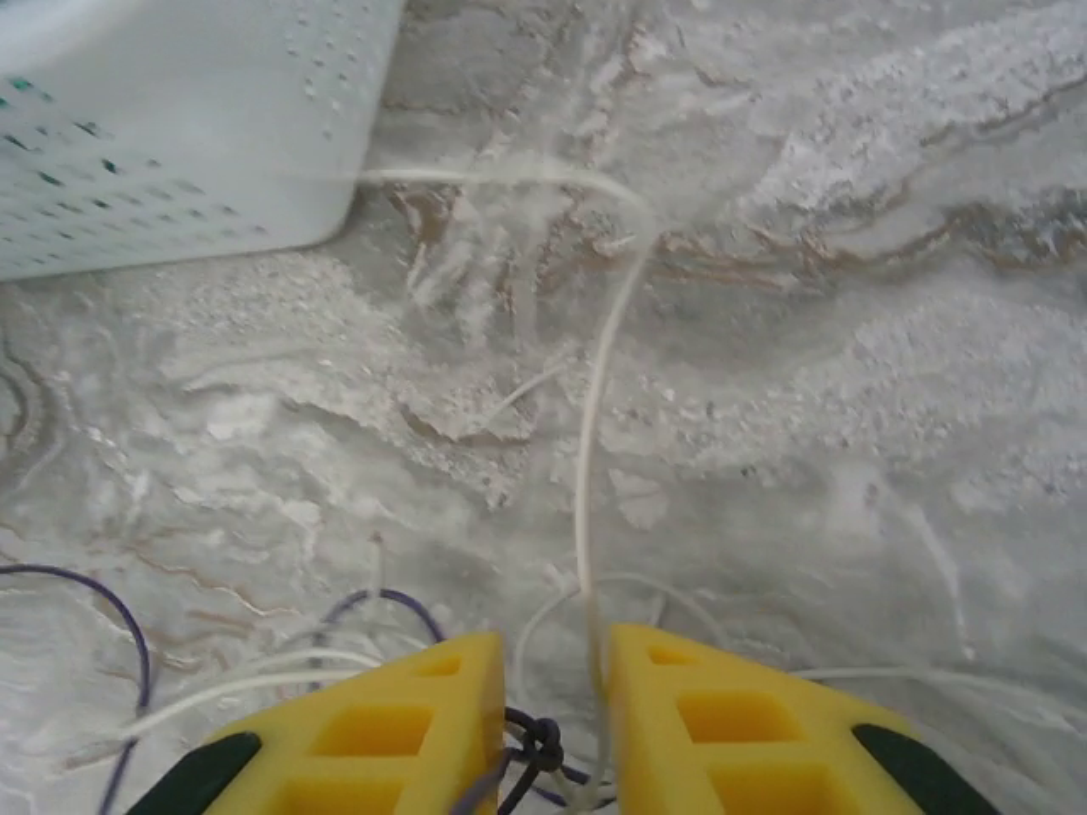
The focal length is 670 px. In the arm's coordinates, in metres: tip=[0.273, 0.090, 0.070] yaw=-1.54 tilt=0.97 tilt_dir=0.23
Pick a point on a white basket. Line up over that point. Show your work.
White basket: pixel (191, 128)
Spot straight below the gripper: (625, 693)
Offset right in the picture ~ -0.078 m
Offset up in the picture ~ 0.116 m
Picture right, in the arm's axes = (cos(yaw), sin(yaw)) = (cos(-1.54), sin(-1.54)) = (0.031, -1.000)
Picture up, in the arm's axes = (-sin(yaw), cos(yaw)) = (1.000, 0.031)
Move = offset right * picture right + offset up * picture up = -0.078 * (0.031, -1.000) + 0.116 * (1.000, 0.031) = (0.114, 0.082) m
New position = tip + move = (0.273, 0.090) + (0.114, 0.082) = (0.387, 0.172) m
Length of the move = sqrt(0.114**2 + 0.082**2) = 0.140 m
Lined up to begin with (within 0.02 m)? 0.140 >= 0.02, so no
